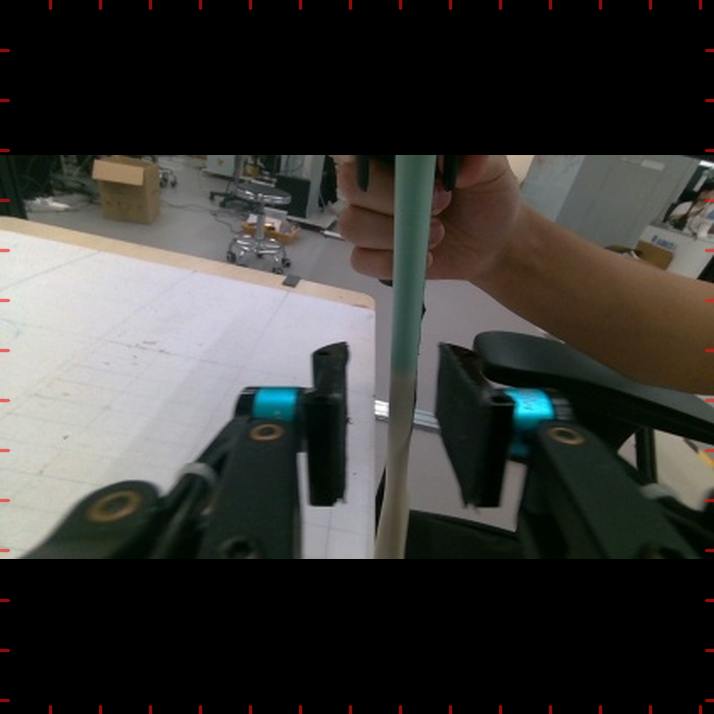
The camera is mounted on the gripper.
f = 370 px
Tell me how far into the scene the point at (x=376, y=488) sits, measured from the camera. 24.5 centimeters
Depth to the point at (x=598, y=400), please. 32.5 centimeters
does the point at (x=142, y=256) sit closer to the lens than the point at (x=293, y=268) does Yes
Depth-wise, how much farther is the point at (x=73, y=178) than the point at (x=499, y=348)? 242.8 centimeters
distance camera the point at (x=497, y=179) 17.9 centimeters
